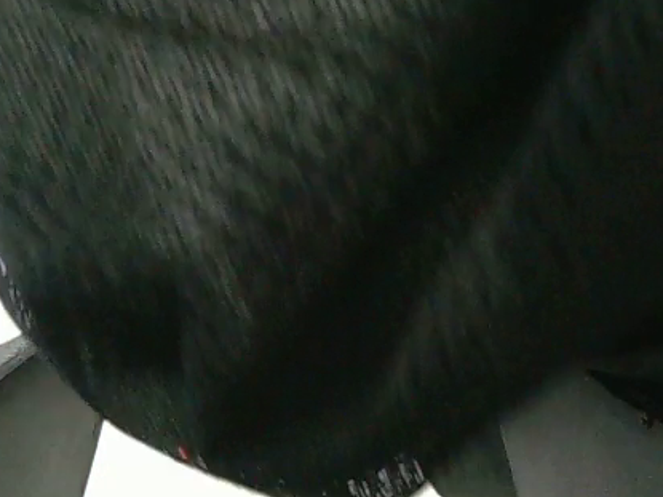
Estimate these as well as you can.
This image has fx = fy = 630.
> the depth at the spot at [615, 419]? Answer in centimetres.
8.8 centimetres
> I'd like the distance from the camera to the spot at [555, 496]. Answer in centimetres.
11.0 centimetres
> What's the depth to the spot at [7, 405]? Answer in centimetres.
9.3 centimetres
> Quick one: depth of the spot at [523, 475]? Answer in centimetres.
12.5 centimetres
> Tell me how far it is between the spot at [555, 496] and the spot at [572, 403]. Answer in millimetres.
20 millimetres
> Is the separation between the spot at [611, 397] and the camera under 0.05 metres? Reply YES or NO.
NO
